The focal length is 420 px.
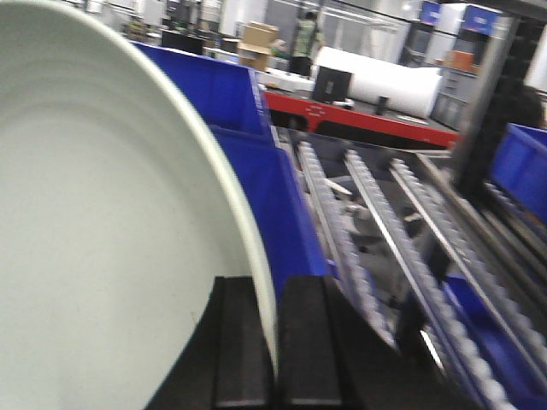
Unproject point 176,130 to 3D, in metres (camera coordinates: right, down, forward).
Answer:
(-0.030, -0.019, 0.132)

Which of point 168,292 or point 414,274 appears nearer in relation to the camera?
point 168,292

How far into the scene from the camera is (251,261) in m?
0.100

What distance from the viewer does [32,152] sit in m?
0.169

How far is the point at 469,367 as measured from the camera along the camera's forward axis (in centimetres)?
62.3

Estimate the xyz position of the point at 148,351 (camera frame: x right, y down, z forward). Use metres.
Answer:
(-0.044, 0.056, 0.151)

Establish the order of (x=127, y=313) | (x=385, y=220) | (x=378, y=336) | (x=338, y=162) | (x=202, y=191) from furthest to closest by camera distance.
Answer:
1. (x=338, y=162)
2. (x=385, y=220)
3. (x=127, y=313)
4. (x=202, y=191)
5. (x=378, y=336)

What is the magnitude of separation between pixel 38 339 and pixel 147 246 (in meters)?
0.062

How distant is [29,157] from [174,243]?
0.239 ft

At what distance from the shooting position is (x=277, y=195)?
643mm

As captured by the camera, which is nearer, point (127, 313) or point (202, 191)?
point (202, 191)

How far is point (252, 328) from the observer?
91mm

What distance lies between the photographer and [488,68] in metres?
0.958

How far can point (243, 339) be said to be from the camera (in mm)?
87

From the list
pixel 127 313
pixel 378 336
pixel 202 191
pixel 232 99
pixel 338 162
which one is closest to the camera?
pixel 378 336

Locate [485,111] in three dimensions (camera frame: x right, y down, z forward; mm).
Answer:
(479, -182, 973)

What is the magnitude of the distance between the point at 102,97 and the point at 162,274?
0.066m

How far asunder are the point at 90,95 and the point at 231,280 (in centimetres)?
9.0

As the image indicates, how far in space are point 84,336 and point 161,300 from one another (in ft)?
0.124

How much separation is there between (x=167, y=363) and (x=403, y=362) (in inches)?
3.84

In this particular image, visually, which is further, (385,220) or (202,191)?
(385,220)

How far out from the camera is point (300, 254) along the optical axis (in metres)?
0.476

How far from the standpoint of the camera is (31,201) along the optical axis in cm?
17.0
